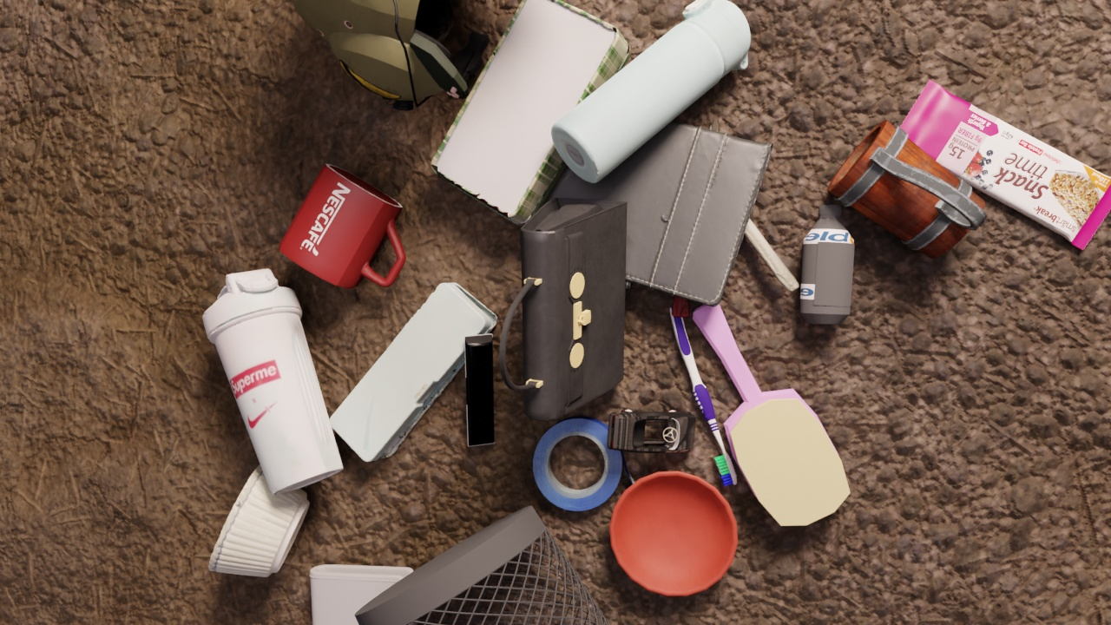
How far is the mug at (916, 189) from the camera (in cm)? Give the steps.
Edges: (852, 151), (959, 241)
Physical size across the view ≈ 12.3 cm
Size in the image = √((959 − 852)² + (241 − 151)²) = 140 px
Focal length ≈ 800 px
Distance from the camera = focal length × physical size ÷ size in the image = 800 × 12.3 ÷ 140 = 70.3 cm
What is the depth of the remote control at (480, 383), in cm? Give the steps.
Edges: (479, 334), (481, 446)
Physical size across the view ≈ 11.2 cm
Size in the image = √((481 − 479)² + (446 − 334)²) = 112 px
Distance from the camera = focal length × physical size ÷ size in the image = 800 × 11.2 ÷ 112 = 80.0 cm
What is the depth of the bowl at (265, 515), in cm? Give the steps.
Edges: (259, 467), (209, 569)
Physical size across the view ≈ 11.7 cm
Size in the image = √((259 − 209)² + (569 − 467)²) = 114 px
Distance from the camera = focal length × physical size ÷ size in the image = 800 × 11.7 ÷ 114 = 82.1 cm
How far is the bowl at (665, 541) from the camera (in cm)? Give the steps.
Edges: (609, 533), (737, 533)
Physical size across the view ≈ 12.6 cm
Size in the image = 737 − 609 = 128 px
Distance from the camera = focal length × physical size ÷ size in the image = 800 × 12.6 ÷ 128 = 78.8 cm
